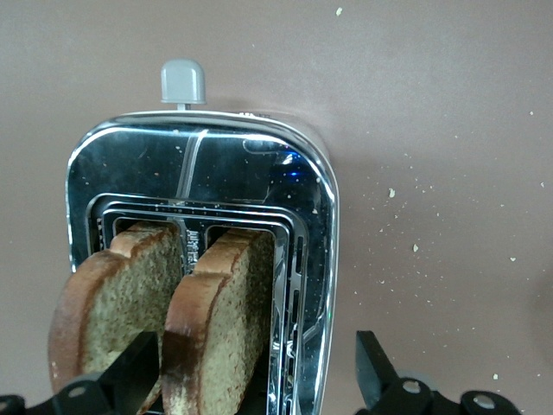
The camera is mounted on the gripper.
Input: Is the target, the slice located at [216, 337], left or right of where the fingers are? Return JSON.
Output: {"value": "left"}
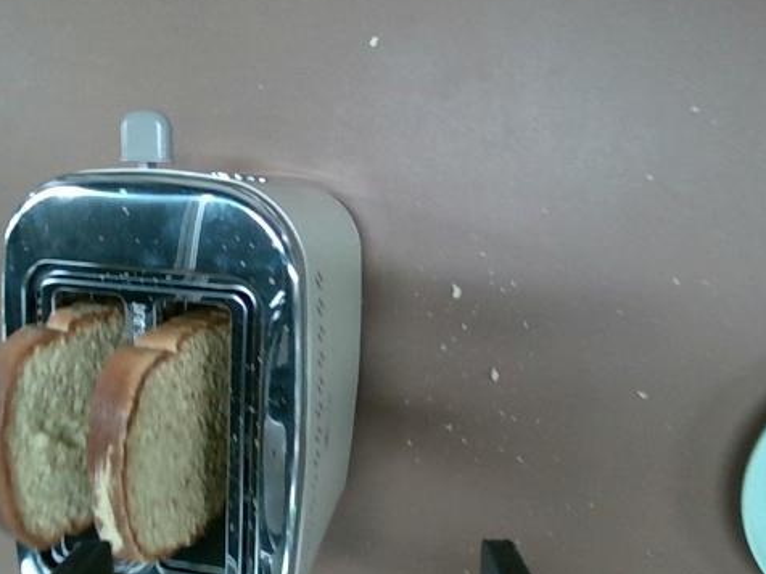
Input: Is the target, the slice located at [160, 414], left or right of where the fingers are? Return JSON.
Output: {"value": "left"}
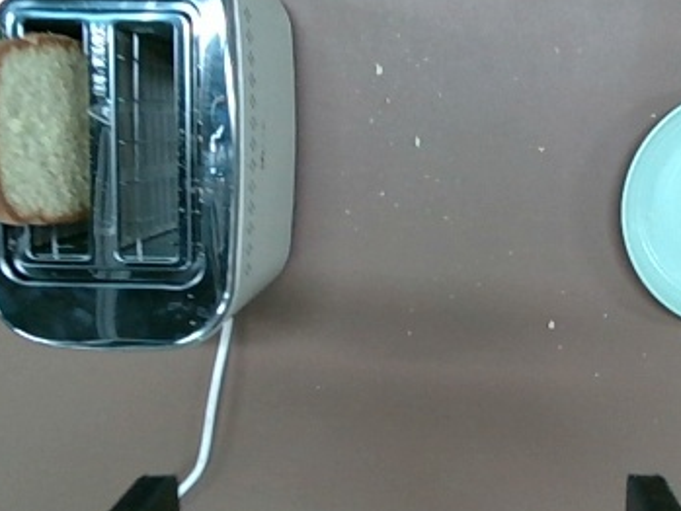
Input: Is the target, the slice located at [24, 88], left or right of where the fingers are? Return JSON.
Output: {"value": "left"}
